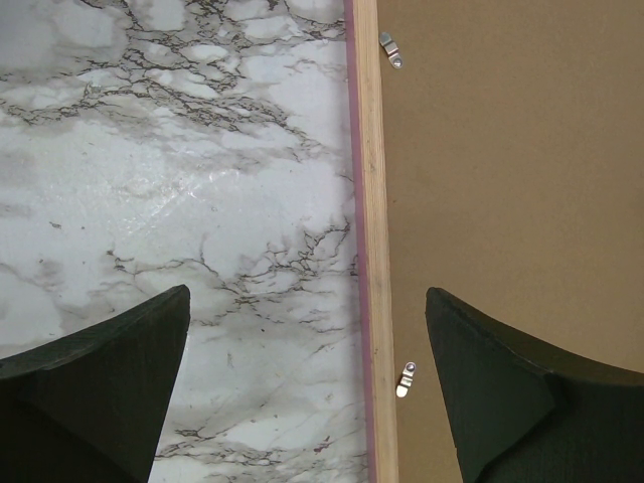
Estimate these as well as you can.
Which direction and how far sideways to align the fingertips with the small metal clip near <406, 381>? (in inches) Digits only. Use signs: + is left.
Answer:
-2.4
How much distance separates the camera from the small metal clip near <406, 381>? (in inches) Digits only.
Answer:
10.6
